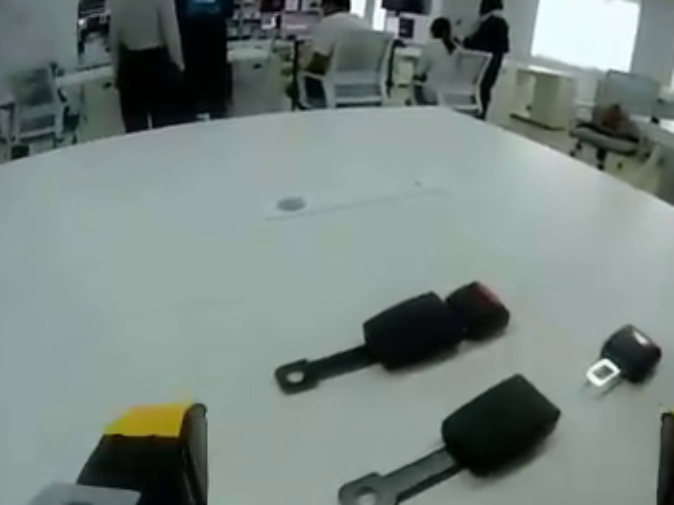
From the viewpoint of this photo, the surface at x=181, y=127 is 1004 mm away.
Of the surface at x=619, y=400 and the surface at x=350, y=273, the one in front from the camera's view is the surface at x=619, y=400.
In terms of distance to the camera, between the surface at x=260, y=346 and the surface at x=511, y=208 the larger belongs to the surface at x=511, y=208.
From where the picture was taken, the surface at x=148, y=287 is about 414 mm away.
